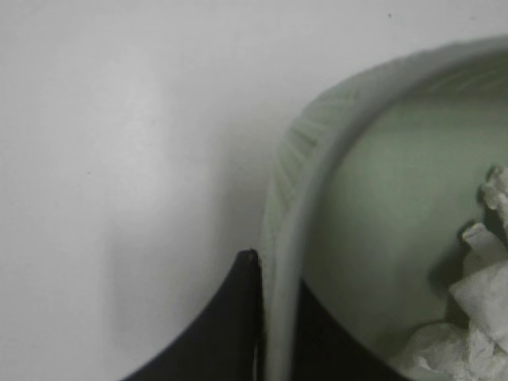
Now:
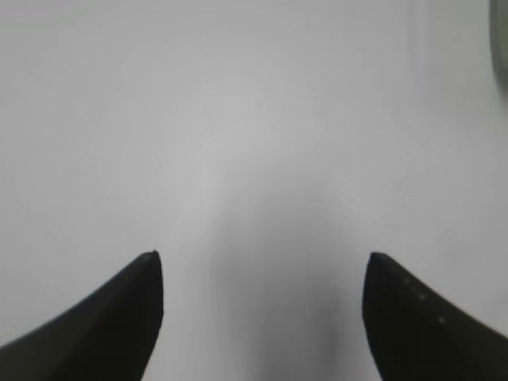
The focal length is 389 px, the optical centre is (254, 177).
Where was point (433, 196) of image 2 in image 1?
out of view
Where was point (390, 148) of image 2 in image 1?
out of view
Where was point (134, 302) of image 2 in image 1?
on the gripper
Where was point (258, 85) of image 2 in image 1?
out of view
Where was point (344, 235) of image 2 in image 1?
out of view
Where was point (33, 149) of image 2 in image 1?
out of view
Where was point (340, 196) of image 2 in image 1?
out of view
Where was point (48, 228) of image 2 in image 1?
out of view
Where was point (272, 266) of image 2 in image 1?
out of view
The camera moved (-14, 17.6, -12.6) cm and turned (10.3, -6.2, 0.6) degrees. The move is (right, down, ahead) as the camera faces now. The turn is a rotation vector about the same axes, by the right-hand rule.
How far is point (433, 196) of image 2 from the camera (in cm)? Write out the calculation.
Match in image 1: out of view, so can't triangulate
Depth by eye ≈ 30.7 cm
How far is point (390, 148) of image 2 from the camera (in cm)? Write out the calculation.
Match in image 1: out of view, so can't triangulate
Depth by eye ≈ 30.5 cm
